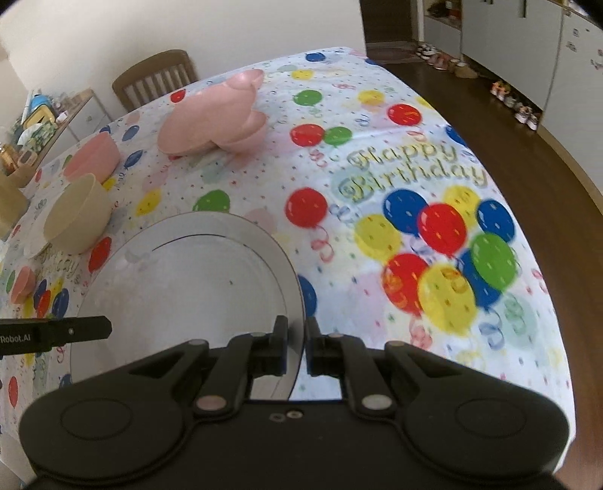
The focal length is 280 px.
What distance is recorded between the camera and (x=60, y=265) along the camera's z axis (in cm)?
30.6

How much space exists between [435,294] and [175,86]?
4.268 ft

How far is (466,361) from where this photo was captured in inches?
6.26

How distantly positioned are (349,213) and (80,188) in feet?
1.22

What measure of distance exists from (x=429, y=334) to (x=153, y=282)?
0.20 m

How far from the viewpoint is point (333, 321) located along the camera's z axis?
0.20 m

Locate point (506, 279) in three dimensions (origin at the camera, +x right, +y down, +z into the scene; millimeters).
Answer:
(169, 19, 178)

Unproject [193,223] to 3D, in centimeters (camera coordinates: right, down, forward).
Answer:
(-7.3, -2.3, 18.9)

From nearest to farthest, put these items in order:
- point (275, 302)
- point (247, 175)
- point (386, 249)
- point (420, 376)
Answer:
point (420, 376) → point (275, 302) → point (386, 249) → point (247, 175)

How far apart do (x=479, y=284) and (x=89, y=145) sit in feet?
2.02

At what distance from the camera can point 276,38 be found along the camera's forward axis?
95.1cm

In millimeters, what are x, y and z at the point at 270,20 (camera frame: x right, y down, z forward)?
(-106, -998, 876)

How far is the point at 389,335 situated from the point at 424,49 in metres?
2.92

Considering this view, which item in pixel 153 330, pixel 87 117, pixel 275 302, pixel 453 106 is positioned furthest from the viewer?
pixel 453 106

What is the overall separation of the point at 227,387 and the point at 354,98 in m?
0.39

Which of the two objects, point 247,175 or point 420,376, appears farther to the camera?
point 247,175

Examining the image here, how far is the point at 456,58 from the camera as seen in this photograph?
1.71 meters

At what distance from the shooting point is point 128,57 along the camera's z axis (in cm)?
85.0

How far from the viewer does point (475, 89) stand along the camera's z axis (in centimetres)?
158.1

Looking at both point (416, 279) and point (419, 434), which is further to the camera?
point (416, 279)

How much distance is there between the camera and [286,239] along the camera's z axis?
0.24 m

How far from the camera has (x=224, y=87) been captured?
16.23 inches
